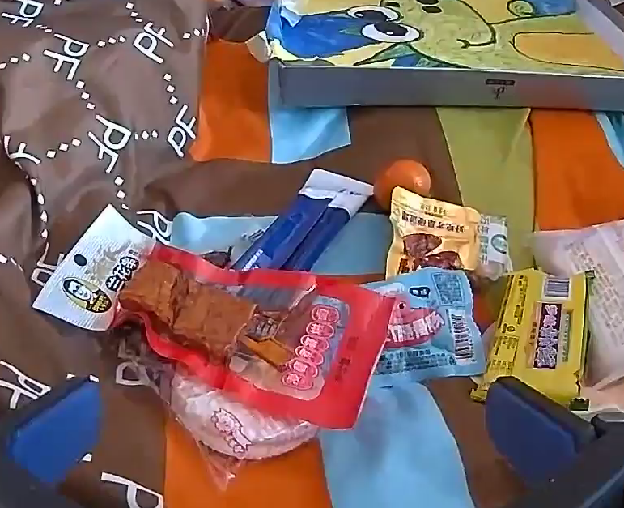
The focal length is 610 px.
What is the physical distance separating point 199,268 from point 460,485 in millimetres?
166

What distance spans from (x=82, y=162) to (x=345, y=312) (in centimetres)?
17.9

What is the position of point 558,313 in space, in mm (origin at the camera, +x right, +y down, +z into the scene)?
(136, 33, 314)

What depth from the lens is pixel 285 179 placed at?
418 mm

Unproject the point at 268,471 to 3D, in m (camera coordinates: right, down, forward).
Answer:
(-0.018, 0.093, 0.248)

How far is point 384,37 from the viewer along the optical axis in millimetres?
532

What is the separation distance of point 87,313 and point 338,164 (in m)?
0.218

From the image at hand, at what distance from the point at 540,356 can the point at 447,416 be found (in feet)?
0.195

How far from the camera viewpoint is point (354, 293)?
30.1 centimetres

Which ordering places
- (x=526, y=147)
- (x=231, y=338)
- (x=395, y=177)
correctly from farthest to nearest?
(x=526, y=147) → (x=395, y=177) → (x=231, y=338)

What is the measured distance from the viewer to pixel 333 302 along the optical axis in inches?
11.75

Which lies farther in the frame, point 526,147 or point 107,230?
point 526,147

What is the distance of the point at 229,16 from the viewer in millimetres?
534

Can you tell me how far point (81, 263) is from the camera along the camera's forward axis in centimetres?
29.1

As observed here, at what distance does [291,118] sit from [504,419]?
366 millimetres

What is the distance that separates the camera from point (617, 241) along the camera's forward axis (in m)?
0.361

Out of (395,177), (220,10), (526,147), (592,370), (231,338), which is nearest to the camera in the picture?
(231,338)

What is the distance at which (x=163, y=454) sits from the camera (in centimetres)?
23.7

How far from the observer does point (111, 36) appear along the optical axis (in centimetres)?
38.1

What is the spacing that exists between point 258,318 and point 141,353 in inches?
2.30

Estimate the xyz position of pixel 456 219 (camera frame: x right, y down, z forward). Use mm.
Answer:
(90, -21, 370)

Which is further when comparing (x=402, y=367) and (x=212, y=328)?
(x=402, y=367)

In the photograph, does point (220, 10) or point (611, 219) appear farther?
point (220, 10)
